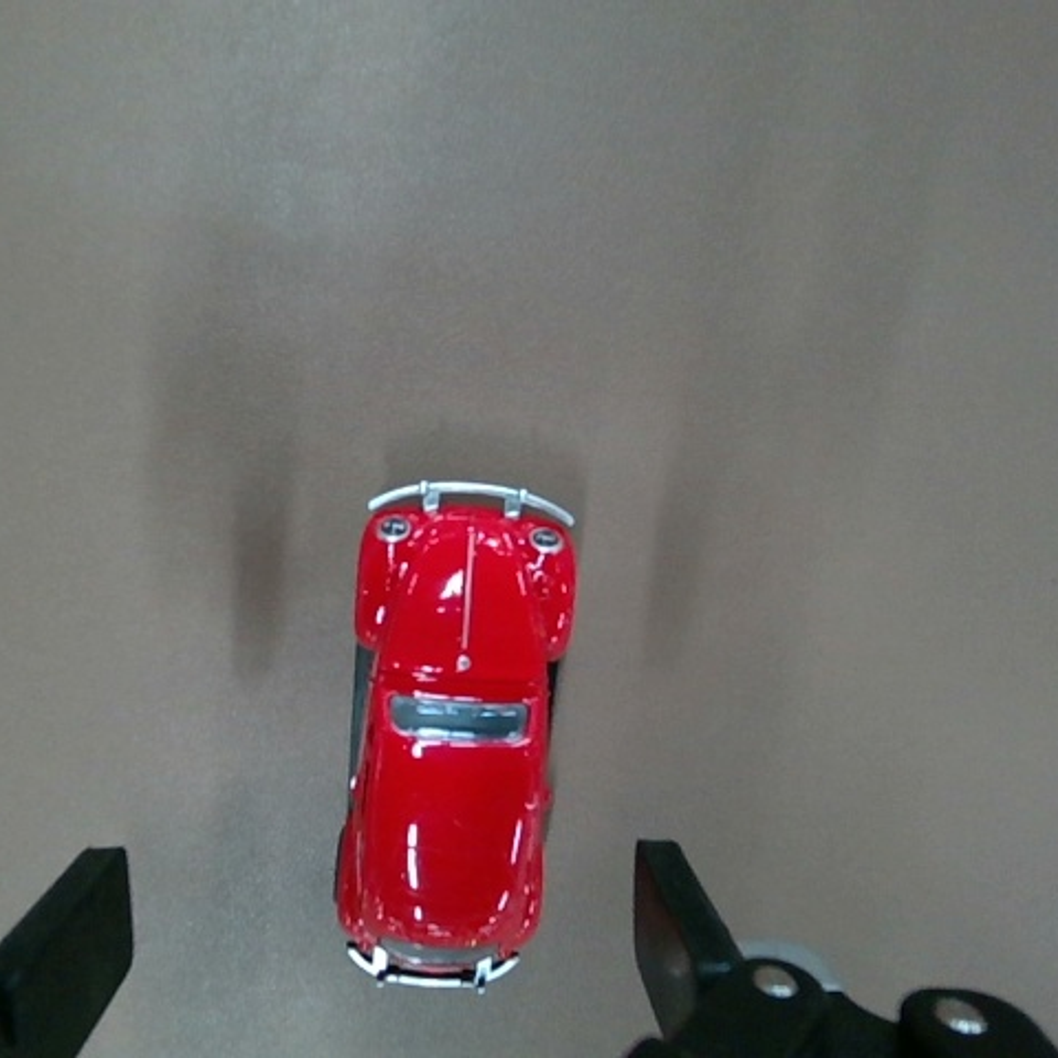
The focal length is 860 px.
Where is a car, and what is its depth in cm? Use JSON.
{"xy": [466, 567], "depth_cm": 17.2}
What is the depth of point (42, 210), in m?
0.179
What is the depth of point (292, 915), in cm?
20.8
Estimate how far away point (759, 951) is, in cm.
20.8
